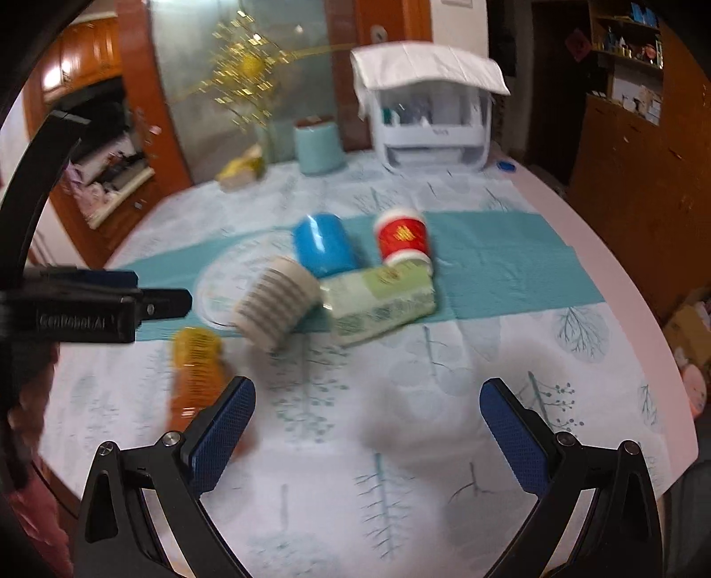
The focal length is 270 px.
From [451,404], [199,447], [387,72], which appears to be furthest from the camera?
[387,72]

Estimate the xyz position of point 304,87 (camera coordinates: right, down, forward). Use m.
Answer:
(-0.185, -0.647, 0.606)

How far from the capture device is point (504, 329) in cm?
29.0

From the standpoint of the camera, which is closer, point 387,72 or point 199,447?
point 199,447

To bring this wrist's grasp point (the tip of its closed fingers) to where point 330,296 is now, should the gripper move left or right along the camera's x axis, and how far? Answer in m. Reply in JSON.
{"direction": "left", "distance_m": 0.035}

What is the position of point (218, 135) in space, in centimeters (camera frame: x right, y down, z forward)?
(-47.9, -54.8, 66.1)

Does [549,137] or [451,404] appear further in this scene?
[549,137]

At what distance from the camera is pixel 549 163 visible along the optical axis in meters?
2.352

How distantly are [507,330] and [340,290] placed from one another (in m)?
0.197

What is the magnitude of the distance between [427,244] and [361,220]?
0.561ft

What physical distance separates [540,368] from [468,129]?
52.8cm

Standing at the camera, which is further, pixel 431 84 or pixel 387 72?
pixel 431 84

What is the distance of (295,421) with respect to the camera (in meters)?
0.241

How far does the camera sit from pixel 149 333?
0.328m

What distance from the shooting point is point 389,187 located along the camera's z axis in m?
0.539

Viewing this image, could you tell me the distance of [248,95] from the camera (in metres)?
0.582

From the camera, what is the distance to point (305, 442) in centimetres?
22.7

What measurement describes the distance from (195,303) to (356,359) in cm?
27.2

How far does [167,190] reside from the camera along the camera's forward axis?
2.446 feet

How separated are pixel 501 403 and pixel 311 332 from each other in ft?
0.815

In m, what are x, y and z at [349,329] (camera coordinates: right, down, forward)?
(-0.016, 0.023, 0.256)

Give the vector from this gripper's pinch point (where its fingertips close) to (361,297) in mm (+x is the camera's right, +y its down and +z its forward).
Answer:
(-5, -43, 121)

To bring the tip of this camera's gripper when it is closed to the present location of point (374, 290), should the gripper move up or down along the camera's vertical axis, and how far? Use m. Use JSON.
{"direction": "up", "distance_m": 0.050}

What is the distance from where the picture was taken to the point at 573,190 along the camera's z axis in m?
1.806

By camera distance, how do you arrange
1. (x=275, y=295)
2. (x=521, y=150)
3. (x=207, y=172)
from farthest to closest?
(x=521, y=150), (x=207, y=172), (x=275, y=295)

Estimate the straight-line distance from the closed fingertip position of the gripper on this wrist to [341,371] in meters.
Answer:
0.152

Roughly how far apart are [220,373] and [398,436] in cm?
18.6
